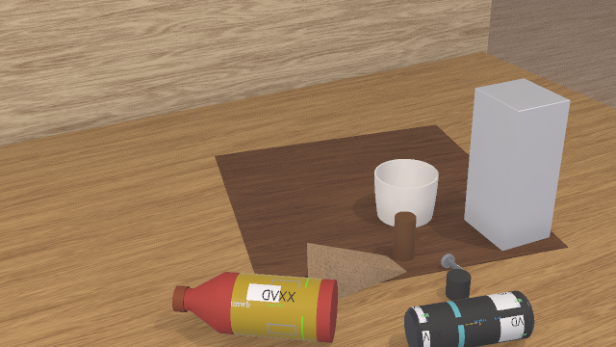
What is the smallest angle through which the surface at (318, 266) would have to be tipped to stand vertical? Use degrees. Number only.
0
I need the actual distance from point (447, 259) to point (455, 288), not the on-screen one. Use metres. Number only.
0.066
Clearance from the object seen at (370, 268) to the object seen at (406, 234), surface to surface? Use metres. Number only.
0.005
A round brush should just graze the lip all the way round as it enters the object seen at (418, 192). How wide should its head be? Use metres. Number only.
0.086
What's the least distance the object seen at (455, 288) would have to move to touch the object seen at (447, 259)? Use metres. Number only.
0.011
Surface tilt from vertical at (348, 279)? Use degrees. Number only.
0
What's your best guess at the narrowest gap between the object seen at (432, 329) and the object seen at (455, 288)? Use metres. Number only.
0.042
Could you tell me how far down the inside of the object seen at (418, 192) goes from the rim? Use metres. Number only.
0.064
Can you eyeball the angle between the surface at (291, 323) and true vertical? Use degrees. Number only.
10
